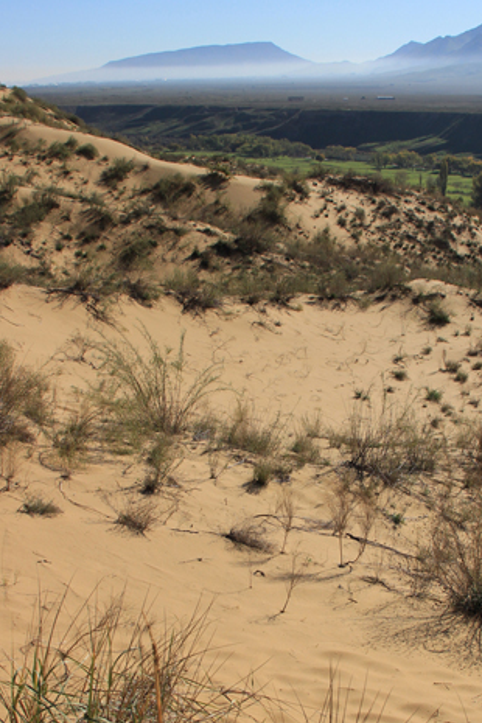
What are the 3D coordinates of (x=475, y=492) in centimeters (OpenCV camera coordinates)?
(245, 136, 642)

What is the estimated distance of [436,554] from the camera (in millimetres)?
4594

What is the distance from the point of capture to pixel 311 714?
2.81m

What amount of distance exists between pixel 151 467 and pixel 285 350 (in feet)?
21.5

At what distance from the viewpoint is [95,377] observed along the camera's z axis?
28.6 ft

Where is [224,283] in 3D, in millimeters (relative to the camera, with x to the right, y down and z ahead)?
(-323, -1644, 14596)

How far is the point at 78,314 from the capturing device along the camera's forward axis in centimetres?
1128

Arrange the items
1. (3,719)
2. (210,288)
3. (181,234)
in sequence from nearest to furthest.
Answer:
(3,719) < (210,288) < (181,234)

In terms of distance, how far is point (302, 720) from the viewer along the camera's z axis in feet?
8.99

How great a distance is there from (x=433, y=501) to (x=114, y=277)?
29.2 feet

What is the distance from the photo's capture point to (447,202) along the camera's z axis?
25.9m

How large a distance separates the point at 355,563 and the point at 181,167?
796 inches

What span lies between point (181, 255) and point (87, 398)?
8978 millimetres

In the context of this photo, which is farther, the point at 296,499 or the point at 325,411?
the point at 325,411

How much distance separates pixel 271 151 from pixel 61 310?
242ft

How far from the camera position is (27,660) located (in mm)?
2943

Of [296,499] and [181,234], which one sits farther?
[181,234]

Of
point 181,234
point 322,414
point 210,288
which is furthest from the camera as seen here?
point 181,234

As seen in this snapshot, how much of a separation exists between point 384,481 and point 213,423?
218 cm

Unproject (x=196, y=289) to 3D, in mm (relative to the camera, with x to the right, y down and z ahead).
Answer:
(-869, -1400, 13619)

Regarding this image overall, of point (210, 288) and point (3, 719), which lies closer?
point (3, 719)

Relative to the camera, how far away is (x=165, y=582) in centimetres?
410

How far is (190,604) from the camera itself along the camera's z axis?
12.7ft
